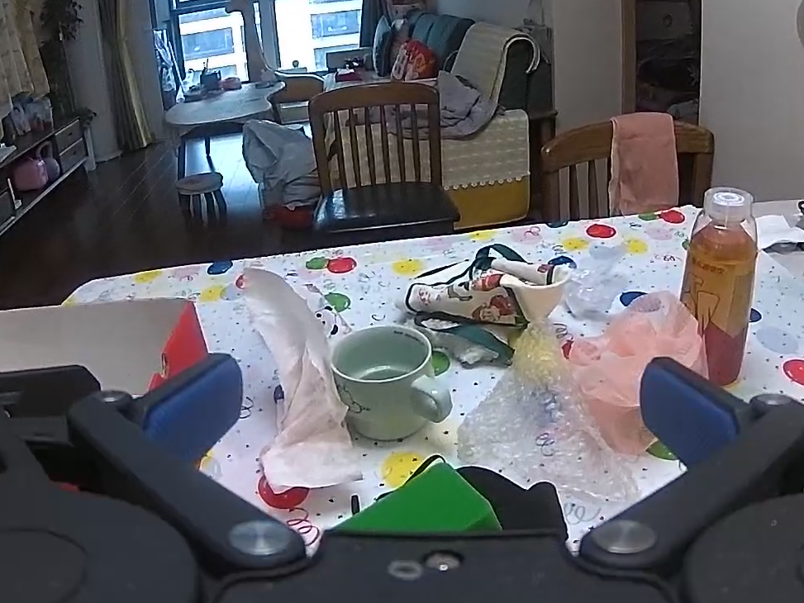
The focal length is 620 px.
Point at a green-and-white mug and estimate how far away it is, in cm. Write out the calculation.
Location: (386, 382)
Edge pixels: (342, 398), (430, 364)
Size in the image = sqrt((430 - 342)^2 + (398 - 364)^2) = 94 px
Real size ≈ 7.7 cm
Distance = focal length * real size / size in the image = 620 * 7.7 / 94 = 50.8 cm
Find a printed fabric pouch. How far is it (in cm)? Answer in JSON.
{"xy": [478, 308], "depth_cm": 60.5}
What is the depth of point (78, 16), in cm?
401.7
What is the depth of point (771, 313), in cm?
63.1
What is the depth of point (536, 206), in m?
2.42
